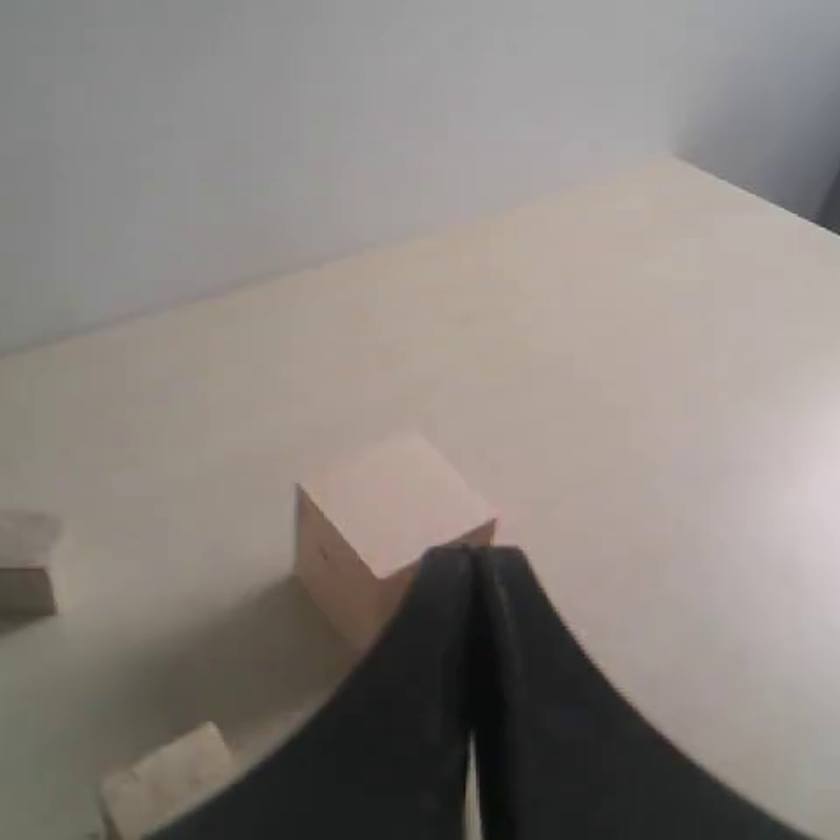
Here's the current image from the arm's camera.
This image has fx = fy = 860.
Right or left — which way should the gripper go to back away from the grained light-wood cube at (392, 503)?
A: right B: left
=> A
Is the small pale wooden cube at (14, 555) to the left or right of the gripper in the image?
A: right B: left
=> B
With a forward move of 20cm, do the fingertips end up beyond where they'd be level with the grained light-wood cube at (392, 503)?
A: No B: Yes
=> A
